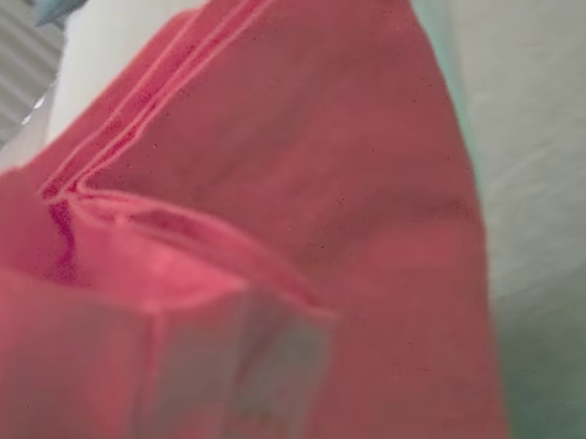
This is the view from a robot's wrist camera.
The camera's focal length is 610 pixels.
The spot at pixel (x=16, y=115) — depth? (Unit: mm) 3611mm, roughly.
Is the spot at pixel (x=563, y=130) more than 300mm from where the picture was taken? No.
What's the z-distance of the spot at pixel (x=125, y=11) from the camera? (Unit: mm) 945mm, roughly.
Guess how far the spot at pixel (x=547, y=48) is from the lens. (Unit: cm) Roughly 24.5cm from the viewpoint.
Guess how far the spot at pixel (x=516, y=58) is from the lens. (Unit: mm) The spot at pixel (x=516, y=58) sits about 254mm away.
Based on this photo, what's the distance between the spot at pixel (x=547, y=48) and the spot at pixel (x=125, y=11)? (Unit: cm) Best guess: 82.3cm.
